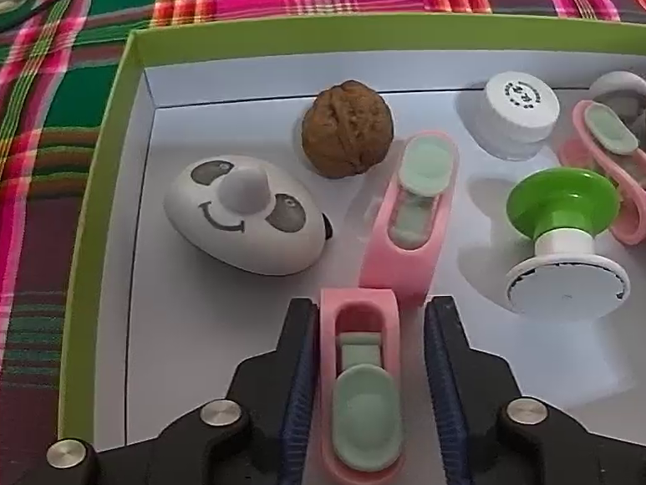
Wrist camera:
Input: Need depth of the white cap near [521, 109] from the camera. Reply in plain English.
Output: The distance between the lens and the white cap near [521, 109] is 16cm.
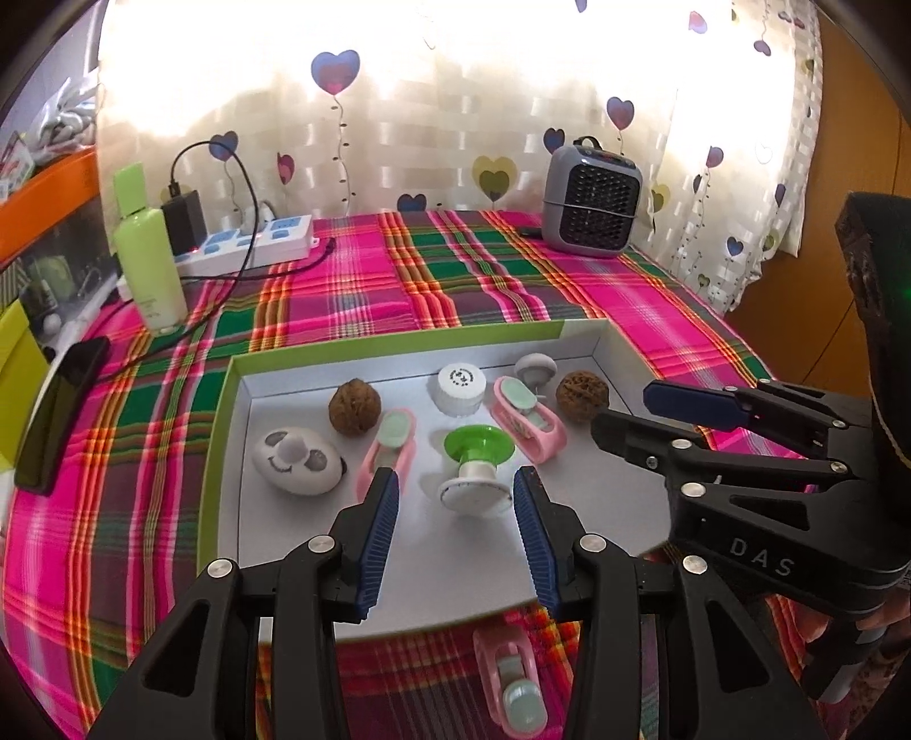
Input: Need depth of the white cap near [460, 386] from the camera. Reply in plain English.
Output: The distance between the lens and the white cap near [460, 386] is 19cm.
